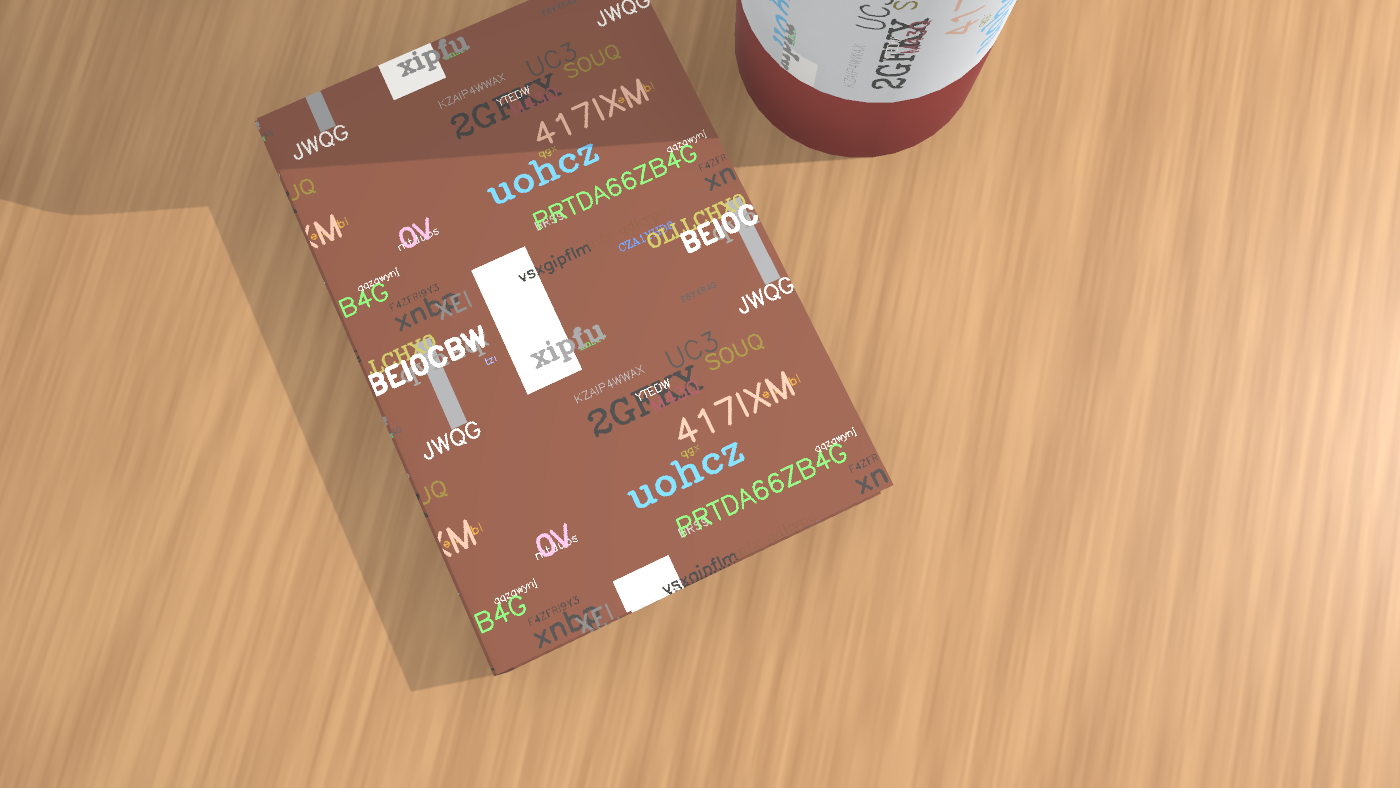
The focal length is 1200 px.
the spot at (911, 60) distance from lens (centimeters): 30
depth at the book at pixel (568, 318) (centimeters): 33
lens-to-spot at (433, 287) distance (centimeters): 33
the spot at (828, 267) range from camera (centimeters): 36
